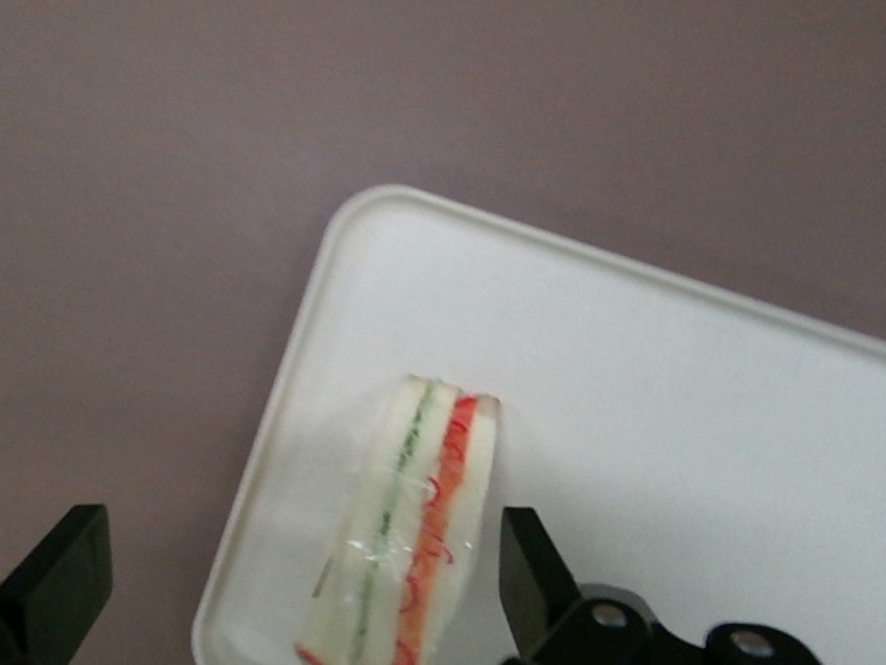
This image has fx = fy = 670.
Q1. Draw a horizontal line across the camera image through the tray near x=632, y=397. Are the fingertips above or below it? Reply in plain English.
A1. In the camera image, the fingertips are below the tray near x=632, y=397.

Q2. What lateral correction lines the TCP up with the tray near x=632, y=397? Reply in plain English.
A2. The lateral move that lines the hand up with the tray near x=632, y=397 is 14 cm right.

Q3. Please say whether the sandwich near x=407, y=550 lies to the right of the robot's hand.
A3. yes

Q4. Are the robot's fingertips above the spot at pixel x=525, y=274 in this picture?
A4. No.

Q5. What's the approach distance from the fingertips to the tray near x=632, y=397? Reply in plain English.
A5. Moving straight along its axis, the tool tip reaches the level of the tray near x=632, y=397 after 15 cm.

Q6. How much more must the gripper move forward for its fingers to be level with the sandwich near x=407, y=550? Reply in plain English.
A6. Along where the gripper points, the separation between its tips and the sandwich near x=407, y=550 is 9 cm.

